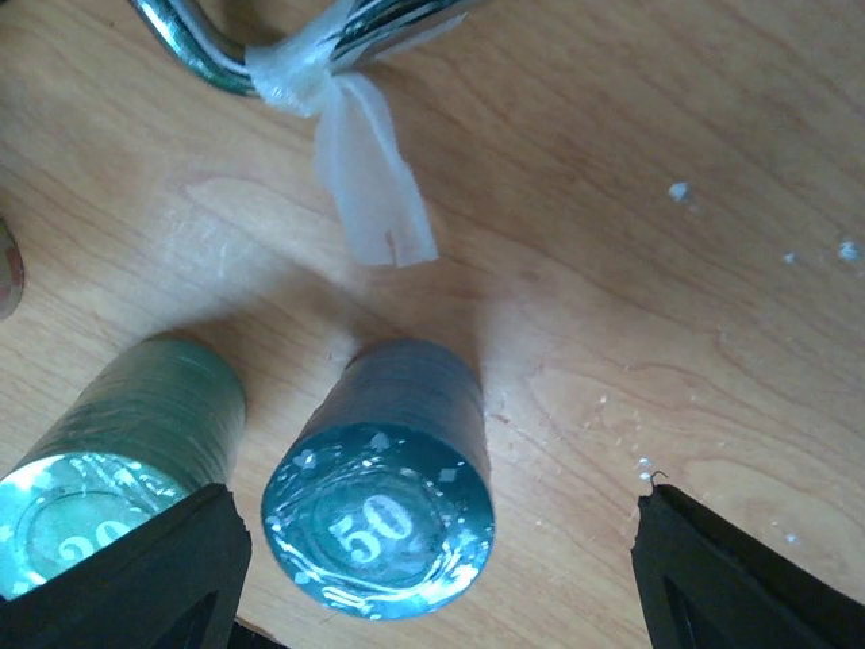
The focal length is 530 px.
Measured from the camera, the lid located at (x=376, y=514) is 8.4 cm away.
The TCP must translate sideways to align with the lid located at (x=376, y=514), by 1.0 cm left.
